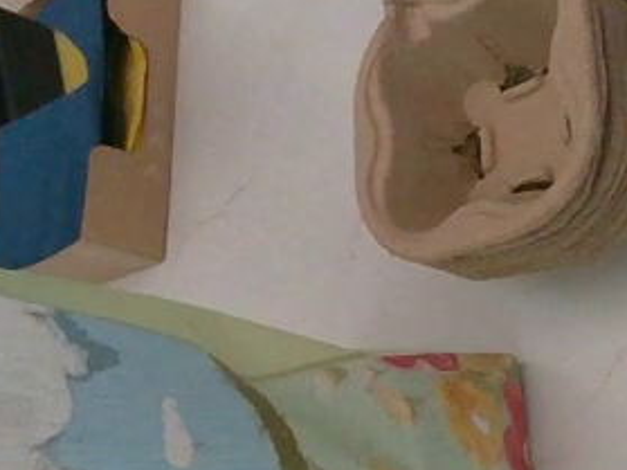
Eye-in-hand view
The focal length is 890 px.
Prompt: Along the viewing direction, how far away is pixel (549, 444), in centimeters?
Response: 34.4 centimeters

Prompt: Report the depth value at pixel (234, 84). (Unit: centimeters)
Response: 57.5 centimeters

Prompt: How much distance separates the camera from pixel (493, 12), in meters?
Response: 0.321 meters

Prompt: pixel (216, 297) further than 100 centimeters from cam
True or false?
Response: false

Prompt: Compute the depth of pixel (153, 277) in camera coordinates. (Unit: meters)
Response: 0.596 meters

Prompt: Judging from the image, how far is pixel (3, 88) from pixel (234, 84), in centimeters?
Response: 14.2 centimeters

